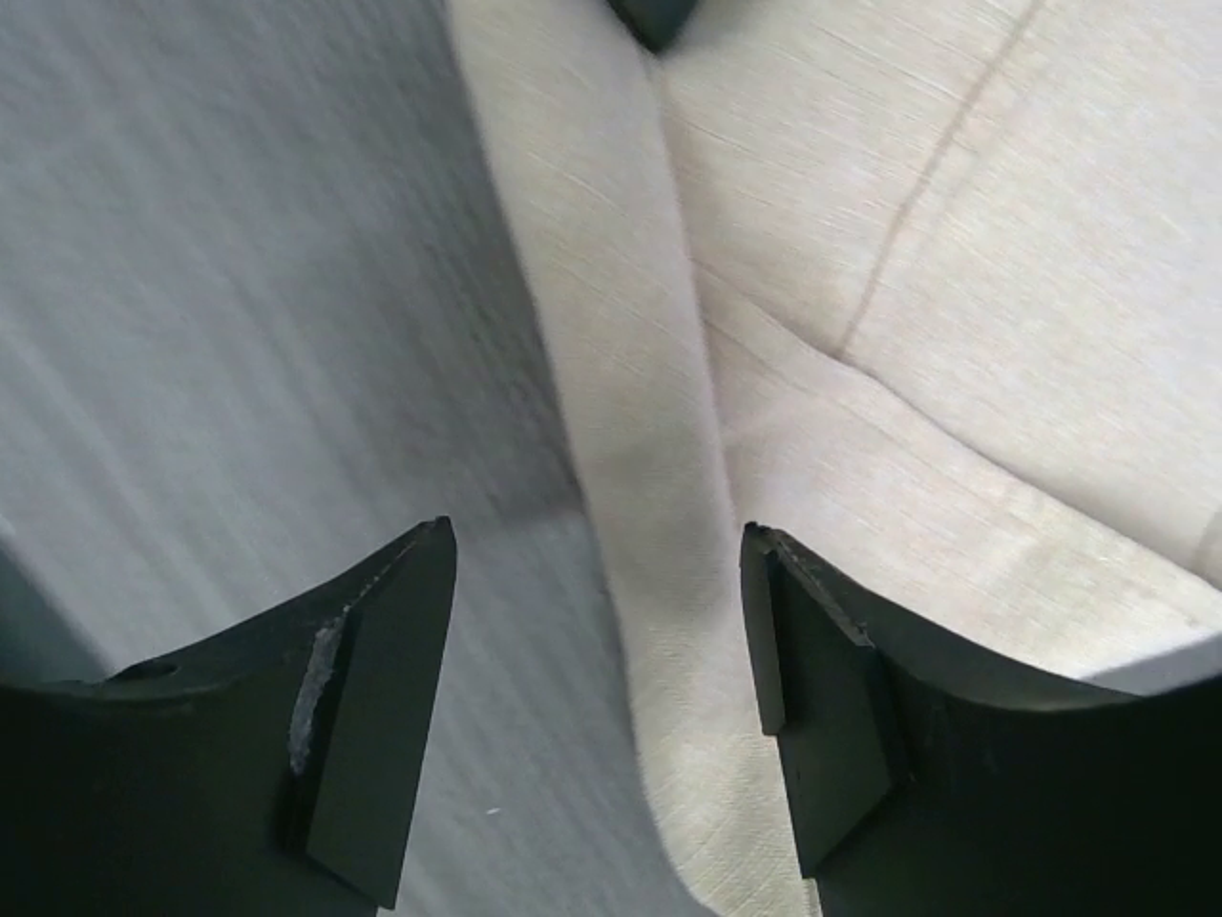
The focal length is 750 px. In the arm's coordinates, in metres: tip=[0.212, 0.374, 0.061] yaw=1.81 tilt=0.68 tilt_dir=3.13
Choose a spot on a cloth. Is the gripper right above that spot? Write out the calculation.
Cloth: pixel (871, 272)
Going straight down, the gripper lands at: (570, 494)
Gap right in the image ≈ 0.076 m
Gap up in the image ≈ 0.055 m
Image right, in the arm's axes = (cos(yaw), sin(yaw)) = (cos(1.81), sin(1.81)) = (-0.237, 0.972)
Image up, in the arm's axes = (-sin(yaw), cos(yaw)) = (-0.972, -0.237)
Move = gap right × image right + gap up × image up = 0.076 × (-0.237, 0.972) + 0.055 × (-0.972, -0.237) = (-0.071, 0.061) m
Target = tip + move = (0.212, 0.374) + (-0.071, 0.061) = (0.141, 0.435) m
Length of the move = √((-0.071)² + 0.061²) = 0.094 m
Lined up (within 0.02 m)? 0.094 ≥ 0.02, so no
